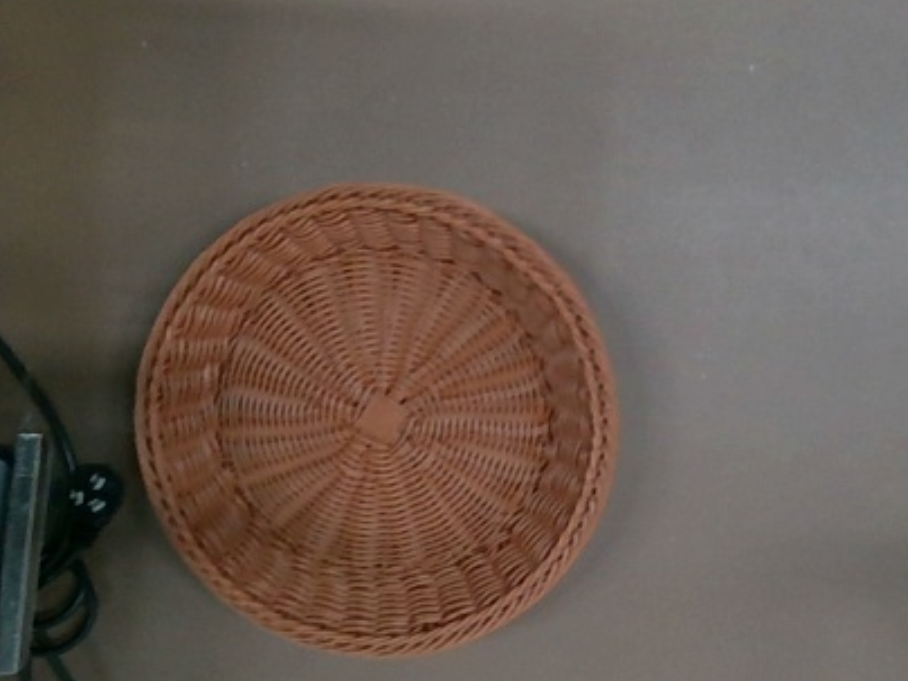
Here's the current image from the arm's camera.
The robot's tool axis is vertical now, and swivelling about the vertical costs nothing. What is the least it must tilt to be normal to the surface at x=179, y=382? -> 50 degrees
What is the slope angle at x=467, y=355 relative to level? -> 3 degrees
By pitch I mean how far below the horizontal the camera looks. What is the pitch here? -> 85 degrees
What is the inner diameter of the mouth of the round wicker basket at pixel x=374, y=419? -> 269 millimetres
